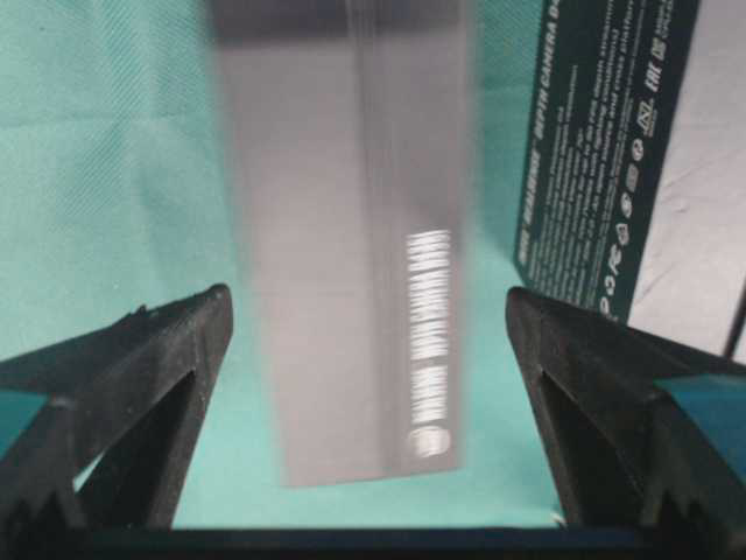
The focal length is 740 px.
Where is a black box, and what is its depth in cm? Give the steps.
Pixel: (350, 233)
Edge pixels: (242, 243), (463, 239)
Size in the image = sqrt((463 - 242)**2 + (243 - 239)**2) = 221 px
Real size ~ 5.0 cm
Distance = focal length * real size / size in the image = 740 * 5.0 / 221 = 16.7 cm
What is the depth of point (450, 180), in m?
0.162
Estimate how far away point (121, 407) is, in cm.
11.0
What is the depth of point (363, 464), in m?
0.208
